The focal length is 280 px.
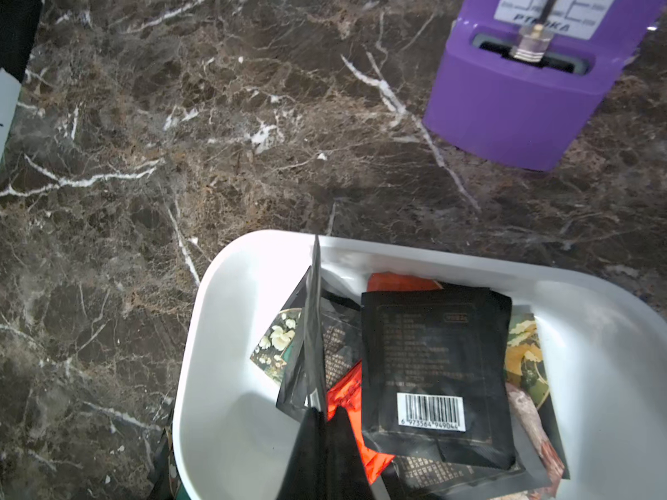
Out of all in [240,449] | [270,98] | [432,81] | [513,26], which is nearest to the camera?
[513,26]

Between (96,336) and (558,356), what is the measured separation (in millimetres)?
398

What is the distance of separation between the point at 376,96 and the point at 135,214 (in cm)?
26.2

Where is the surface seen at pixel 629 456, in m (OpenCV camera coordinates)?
(0.148, 0.096, 0.145)

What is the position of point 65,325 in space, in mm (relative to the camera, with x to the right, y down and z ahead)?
(-295, 77, 292)

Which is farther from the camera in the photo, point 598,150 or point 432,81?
point 432,81

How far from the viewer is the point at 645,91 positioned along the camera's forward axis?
190 mm

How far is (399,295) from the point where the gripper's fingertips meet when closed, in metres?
0.103

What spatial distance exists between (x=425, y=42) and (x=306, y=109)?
107 millimetres

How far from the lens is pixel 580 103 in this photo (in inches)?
5.62

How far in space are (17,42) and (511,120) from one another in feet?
2.022

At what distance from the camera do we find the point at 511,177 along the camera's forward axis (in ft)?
0.660

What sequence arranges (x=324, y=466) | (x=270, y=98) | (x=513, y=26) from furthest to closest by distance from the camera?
(x=270, y=98)
(x=513, y=26)
(x=324, y=466)

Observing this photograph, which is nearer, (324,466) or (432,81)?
(324,466)

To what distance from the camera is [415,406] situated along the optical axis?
16.3 centimetres

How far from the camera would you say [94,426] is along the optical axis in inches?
10.40

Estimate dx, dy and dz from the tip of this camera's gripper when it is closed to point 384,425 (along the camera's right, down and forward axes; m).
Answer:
(0.034, 0.044, 0.071)

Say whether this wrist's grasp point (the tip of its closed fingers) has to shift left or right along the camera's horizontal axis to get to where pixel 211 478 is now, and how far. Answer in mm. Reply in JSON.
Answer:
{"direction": "left", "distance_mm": 71}

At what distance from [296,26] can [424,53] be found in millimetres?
124

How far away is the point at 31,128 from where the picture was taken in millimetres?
354

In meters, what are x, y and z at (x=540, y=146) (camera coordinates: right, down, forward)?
(0.125, -0.058, 0.177)

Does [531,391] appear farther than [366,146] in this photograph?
No

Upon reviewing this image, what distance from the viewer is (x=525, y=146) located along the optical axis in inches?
7.15

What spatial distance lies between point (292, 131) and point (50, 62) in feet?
1.256

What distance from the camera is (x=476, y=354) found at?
0.163 m

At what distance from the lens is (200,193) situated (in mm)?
269

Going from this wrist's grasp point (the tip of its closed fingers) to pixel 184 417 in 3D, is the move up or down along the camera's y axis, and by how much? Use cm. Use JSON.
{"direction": "down", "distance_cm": 4.4}
